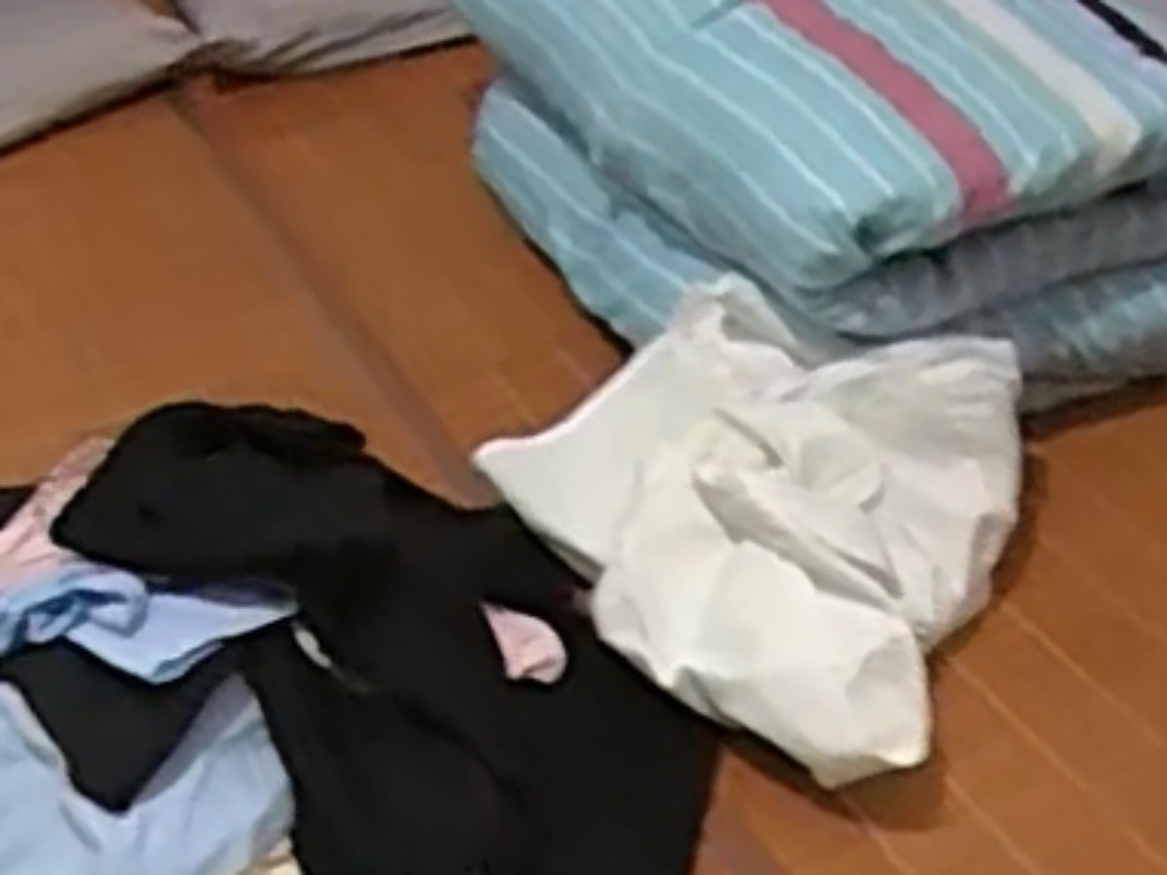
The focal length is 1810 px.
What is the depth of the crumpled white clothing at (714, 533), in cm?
125.4
